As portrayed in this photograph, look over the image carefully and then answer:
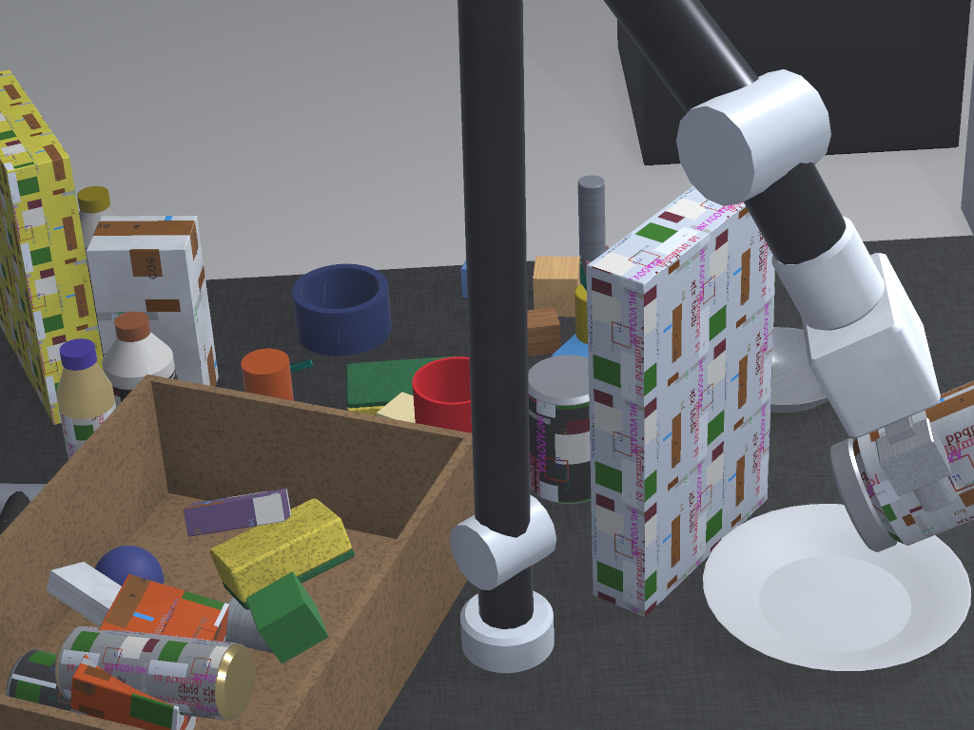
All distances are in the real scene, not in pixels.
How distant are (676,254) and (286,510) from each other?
372 mm

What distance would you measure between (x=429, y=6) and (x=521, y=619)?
8.979 feet

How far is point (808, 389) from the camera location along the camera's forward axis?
1.962m

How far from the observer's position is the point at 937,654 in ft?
5.433

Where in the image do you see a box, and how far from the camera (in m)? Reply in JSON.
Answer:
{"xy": [40, 246], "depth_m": 1.878}

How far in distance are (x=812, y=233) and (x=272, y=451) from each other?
30.01 inches

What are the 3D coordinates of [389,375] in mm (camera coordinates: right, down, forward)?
(-89, 10, 1964)

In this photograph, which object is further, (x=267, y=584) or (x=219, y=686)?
(x=267, y=584)

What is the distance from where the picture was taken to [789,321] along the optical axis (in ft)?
6.786

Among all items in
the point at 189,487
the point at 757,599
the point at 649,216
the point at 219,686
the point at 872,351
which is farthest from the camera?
the point at 649,216

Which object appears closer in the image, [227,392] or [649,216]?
[227,392]

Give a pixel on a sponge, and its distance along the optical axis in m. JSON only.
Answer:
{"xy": [282, 550], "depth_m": 1.659}

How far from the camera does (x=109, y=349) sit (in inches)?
74.33

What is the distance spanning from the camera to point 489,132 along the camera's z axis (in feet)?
4.623

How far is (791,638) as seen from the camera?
1673 millimetres

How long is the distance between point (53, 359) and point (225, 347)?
0.194 metres

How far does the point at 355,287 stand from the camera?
210.6 centimetres

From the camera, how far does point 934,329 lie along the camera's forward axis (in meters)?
2.046

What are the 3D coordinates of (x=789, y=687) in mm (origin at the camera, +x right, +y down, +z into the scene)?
(230, 245, 1631)
